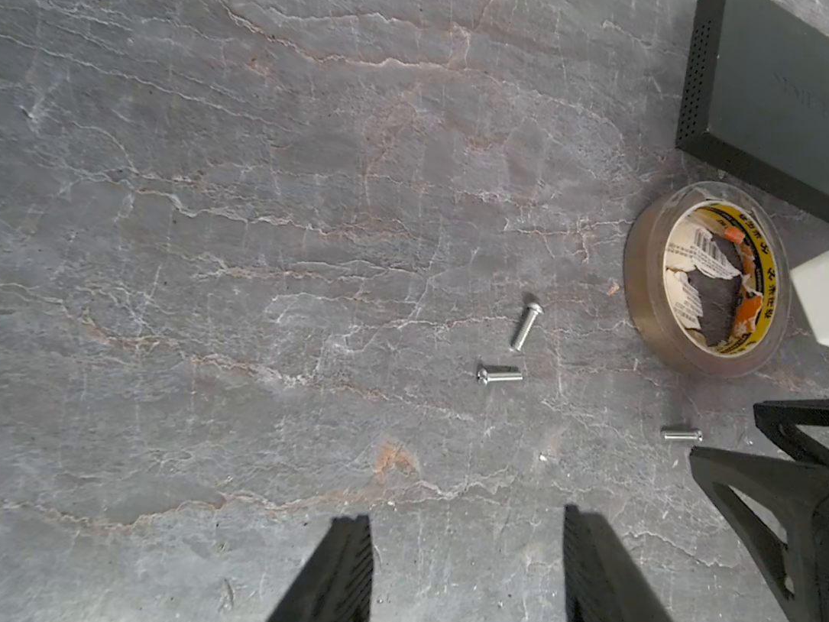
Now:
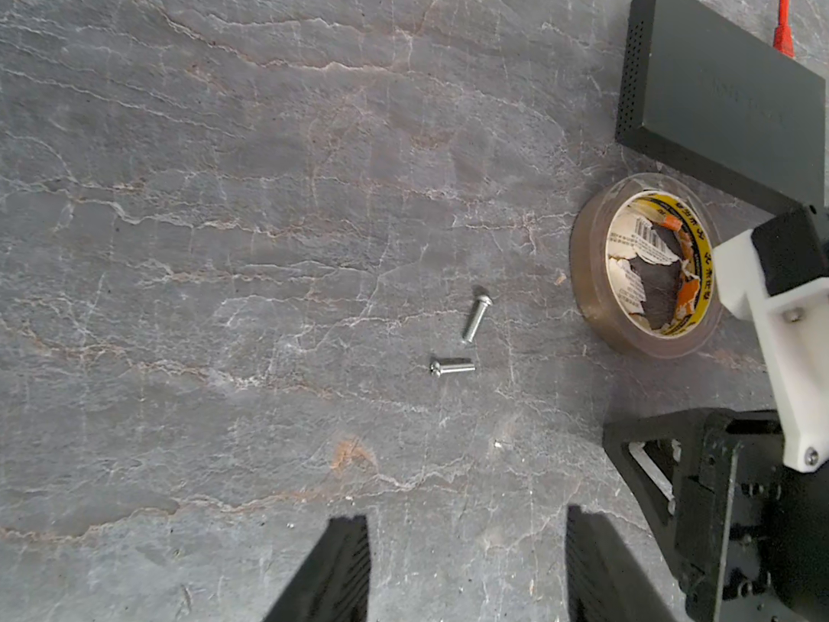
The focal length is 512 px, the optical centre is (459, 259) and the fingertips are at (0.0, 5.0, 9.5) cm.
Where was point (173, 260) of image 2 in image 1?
[227, 254]
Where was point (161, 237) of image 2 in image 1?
[216, 230]
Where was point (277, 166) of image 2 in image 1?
[331, 162]
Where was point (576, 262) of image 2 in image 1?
[631, 272]
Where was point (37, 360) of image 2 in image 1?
[95, 348]
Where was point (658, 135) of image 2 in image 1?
[724, 142]
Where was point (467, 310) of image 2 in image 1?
[516, 317]
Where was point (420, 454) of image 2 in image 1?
[463, 462]
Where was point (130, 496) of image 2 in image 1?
[178, 488]
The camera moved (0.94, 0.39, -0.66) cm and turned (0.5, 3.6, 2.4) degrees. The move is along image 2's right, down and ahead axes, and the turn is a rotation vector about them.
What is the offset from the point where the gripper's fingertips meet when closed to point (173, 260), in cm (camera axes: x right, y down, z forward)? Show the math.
Same point in image 1: (227, 254)
Lens distortion: small
With the camera's turn undone = (227, 254) rotated by (-0.5, -3.6, -2.4) degrees = (187, 269)
Shift in x = 187 - 173 = 14 px
Pixels from centre = 187 - 459 = -272 px
Depth = (focal length * move right - pixels from centre * move ahead) / shift = (512 * 0.94 - (-272) * (-0.66)) / 14 = (481.28 - 179.52) / 14 = 301.76 / 14 = 21.6 cm
Right of the camera = (x - centre x) * depth / focal length = (173 - 459) * 21.6 / 512 = -12.1 cm
Down from the camera = (y - centre y) * depth / focal length = (260 - 259) * 21.6 / 512 = 0.0 cm
Offset = (right, down, depth) - fingertips = (-12.1, 0.0, 21.6) - (0.0, 5.0, 9.5) = (-12.1, -5.0, 12.1) cm
Between the fingers? no
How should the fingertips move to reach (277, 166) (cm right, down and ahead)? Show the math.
Same point in image 1: (331, 162)
Lens distortion: small
With the camera's turn undone = (331, 162) rotated by (-0.5, -3.6, -2.4) degrees = (293, 171)
Shift in x = 293 - 277 = 16 px
Pixels from centre = 293 - 459 = -166 px
Depth = (focal length * move right - pixels from centre * move ahead) / shift = (512 * 0.94 - (-166) * (-0.66)) / 16 = (481.28 - 109.56) / 16 = 371.72 / 16 = 23.2 cm
Right of the camera ≈ -8.2 cm
Down from the camera ≈ -4.0 cm
Offset = (right, down, depth) - fingertips = (-8.2, -4.0, 23.2) - (0.0, 5.0, 9.5) = (-8.2, -9.0, 13.7) cm
Between the fingers? no
